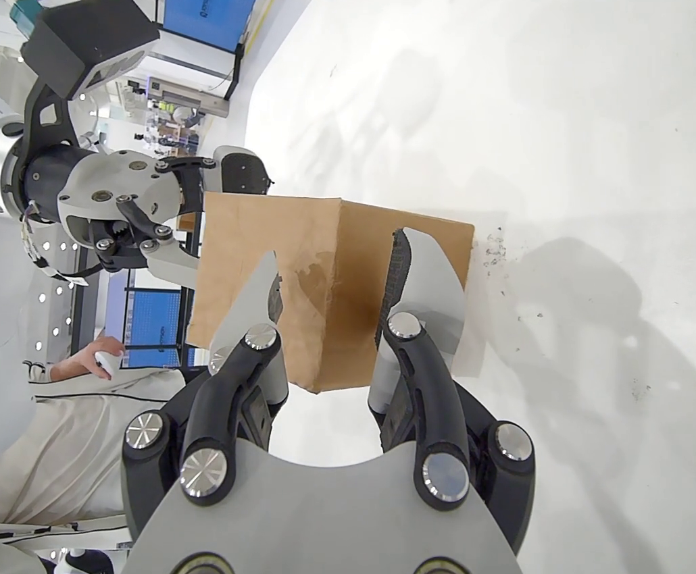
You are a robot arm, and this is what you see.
camera to the surface at column 284, row 206 distance pls
[A] 42.6 cm
[B] 19.7 cm
[C] 29.0 cm
[D] 13.4 cm
D
Determine whether the surface at column 596, row 55 or the surface at column 389, row 21 is closer to the camera.
[A] the surface at column 389, row 21
[B] the surface at column 596, row 55
B
Report the depth value at the surface at column 456, row 453.
[A] 4.6 cm
[B] 6.6 cm
B
how far the surface at column 596, row 55 from the surface at column 389, row 21
[A] 9.1 cm
[B] 18.8 cm
B
For this image, determine the depth of the surface at column 148, row 41.
[A] 16.2 cm
[B] 8.8 cm
A
